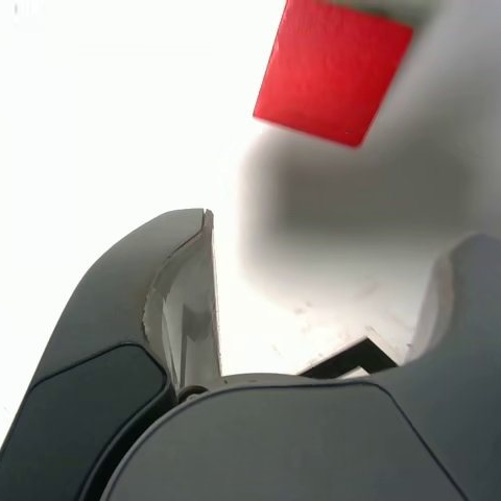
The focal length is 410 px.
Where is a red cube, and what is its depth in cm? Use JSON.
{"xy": [331, 71], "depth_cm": 13.3}
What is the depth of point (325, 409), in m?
0.057
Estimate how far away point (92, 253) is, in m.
0.245
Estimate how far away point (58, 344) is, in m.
0.076
